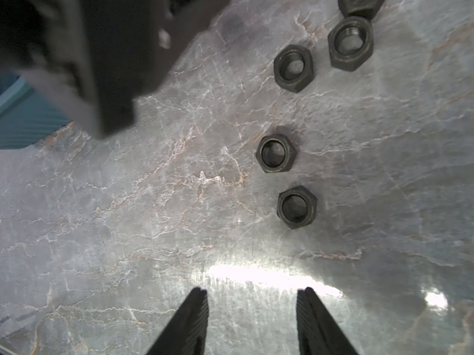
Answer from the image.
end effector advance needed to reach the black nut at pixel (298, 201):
4.7 centimetres
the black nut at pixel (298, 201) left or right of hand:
Right
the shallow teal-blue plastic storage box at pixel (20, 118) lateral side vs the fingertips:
Left
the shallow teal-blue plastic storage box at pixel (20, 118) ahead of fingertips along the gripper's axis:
11.2 centimetres
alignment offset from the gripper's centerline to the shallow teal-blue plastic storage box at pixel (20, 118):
Left by 18.2 centimetres and up by 4.7 centimetres
